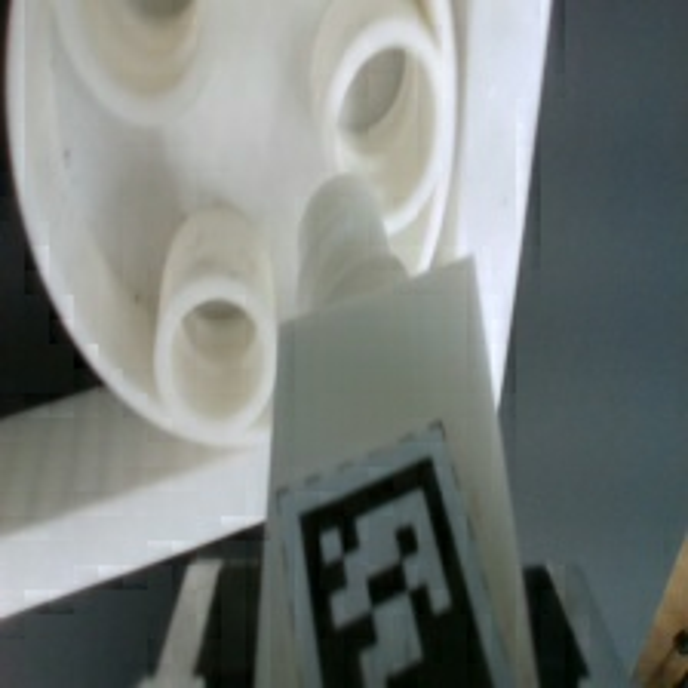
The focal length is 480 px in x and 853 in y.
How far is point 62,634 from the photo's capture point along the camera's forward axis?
8.04 inches

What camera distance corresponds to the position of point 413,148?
0.130 meters

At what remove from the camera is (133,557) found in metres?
0.155

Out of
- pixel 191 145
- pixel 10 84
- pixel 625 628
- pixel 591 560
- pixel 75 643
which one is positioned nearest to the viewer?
pixel 10 84

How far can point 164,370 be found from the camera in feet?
0.426

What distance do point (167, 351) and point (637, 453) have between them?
0.229 metres

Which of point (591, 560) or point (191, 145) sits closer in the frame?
point (191, 145)

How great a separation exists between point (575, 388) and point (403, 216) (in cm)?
12.7

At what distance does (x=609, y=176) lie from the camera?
17.8 centimetres

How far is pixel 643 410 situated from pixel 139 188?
228 mm

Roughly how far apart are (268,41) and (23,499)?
10.7 centimetres

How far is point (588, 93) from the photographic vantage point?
0.163 m

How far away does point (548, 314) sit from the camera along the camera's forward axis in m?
0.198

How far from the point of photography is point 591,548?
27.1cm

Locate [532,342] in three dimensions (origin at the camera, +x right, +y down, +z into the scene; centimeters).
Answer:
(7.6, 0.1, 20.2)

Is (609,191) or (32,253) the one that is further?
(609,191)

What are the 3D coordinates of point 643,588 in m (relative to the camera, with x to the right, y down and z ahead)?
(0.183, 0.087, 0.301)

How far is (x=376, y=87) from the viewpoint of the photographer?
138 millimetres

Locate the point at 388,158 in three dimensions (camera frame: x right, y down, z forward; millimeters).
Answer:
(11, -28, 136)

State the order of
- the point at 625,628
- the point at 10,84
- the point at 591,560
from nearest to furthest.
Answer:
1. the point at 10,84
2. the point at 591,560
3. the point at 625,628

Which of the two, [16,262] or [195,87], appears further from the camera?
[16,262]

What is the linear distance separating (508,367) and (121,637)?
0.180 meters
